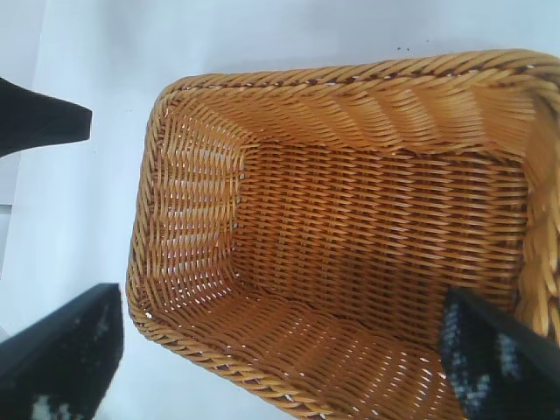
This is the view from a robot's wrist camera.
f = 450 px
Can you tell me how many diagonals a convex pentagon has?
A convex pentagon has five diagonals.

between pixel [299, 346] and the basket near [350, 87] which is further from camera
pixel [299, 346]

What's the distance to pixel [432, 117] from the camera position? Give it in meters. Roughly is fine.
0.25

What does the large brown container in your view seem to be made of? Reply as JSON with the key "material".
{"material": "wicker"}

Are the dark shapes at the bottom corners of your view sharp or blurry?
Blurry, out of focus

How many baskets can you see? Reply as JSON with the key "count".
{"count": 1}

Is pixel [515, 353] more distant from the camera than 0.037 meters? (Y/N)
Y

what is distance between pixel [180, 241] and the basket near [350, 87]
Give it in meters. Roughly is fine.
0.18

